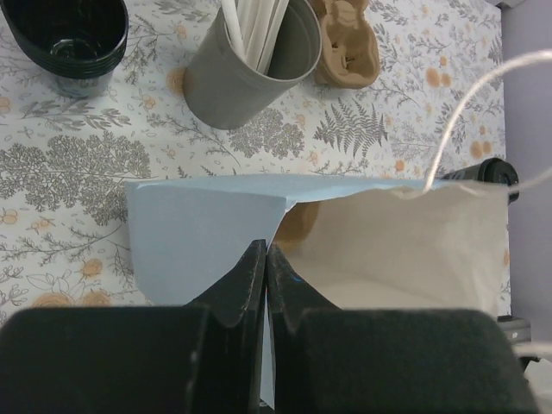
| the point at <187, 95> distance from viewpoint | 42.2 centimetres |
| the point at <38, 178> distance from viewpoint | 35.4 centimetres |
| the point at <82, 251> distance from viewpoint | 36.8 centimetres |
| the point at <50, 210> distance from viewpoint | 35.7 centimetres |
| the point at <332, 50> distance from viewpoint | 51.9 centimetres |
